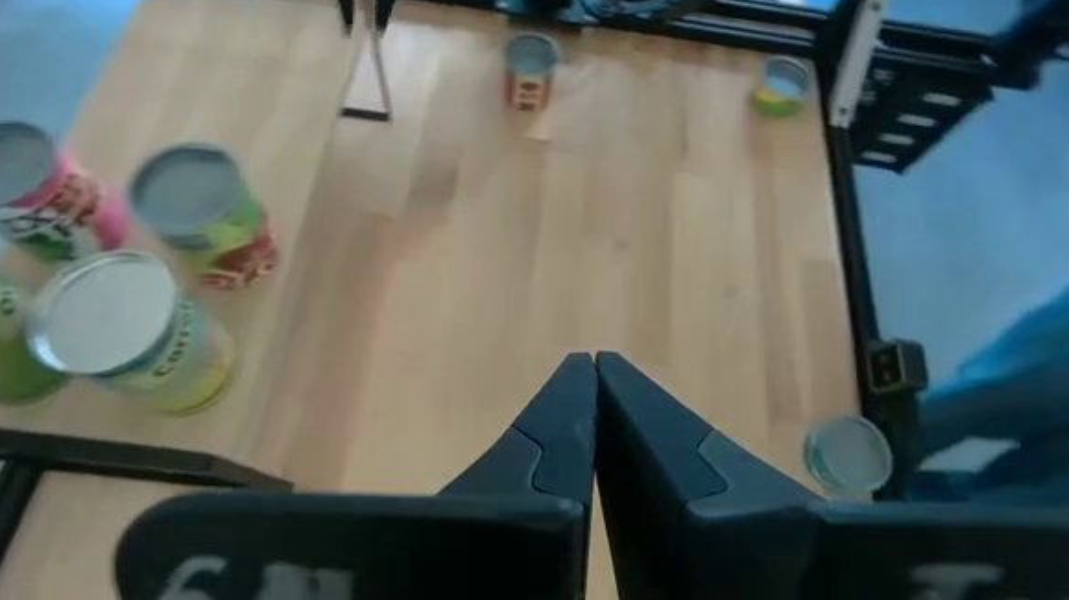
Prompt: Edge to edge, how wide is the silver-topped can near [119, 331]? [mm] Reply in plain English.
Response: The silver-topped can near [119, 331] is roughly 67 mm across.

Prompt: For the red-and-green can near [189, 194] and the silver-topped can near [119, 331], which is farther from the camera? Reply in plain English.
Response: Between the red-and-green can near [189, 194] and the silver-topped can near [119, 331], the more distant from the lens is the red-and-green can.

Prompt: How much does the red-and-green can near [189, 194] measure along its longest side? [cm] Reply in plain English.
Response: The longest side of the red-and-green can near [189, 194] is approximately 10.2 cm.

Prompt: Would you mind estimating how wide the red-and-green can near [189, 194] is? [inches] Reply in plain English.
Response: The width across the red-and-green can near [189, 194] works out to 2.3 in.

